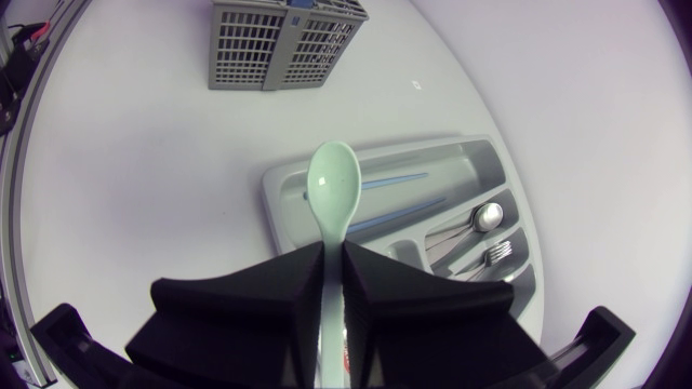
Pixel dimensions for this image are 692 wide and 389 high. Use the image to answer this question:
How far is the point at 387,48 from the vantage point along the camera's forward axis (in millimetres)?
412

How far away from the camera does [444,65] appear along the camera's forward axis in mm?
498

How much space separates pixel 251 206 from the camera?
214 millimetres

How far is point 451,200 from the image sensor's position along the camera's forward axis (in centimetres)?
32.4

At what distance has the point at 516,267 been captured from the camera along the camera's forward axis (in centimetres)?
28.3

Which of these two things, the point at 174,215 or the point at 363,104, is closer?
the point at 174,215

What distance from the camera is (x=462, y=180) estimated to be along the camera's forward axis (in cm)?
35.3

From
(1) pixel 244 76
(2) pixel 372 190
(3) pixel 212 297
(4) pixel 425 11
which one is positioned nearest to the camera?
(3) pixel 212 297

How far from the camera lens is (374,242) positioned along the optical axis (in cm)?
20.4

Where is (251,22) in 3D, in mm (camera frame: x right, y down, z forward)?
(-72, -136, 168)

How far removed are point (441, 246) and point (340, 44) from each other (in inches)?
10.47

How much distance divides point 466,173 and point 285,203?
0.298 meters

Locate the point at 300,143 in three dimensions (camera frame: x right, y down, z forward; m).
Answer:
(-0.038, -0.042, 0.259)

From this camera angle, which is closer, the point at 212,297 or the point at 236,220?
the point at 212,297

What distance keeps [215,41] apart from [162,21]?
7.89 inches

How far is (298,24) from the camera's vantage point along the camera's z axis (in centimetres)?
18.5

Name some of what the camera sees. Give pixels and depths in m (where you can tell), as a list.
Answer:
- grey organizer (283, 200)
- pale green spoon (332, 186): 0.104 m

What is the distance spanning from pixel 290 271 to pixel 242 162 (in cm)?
18.4
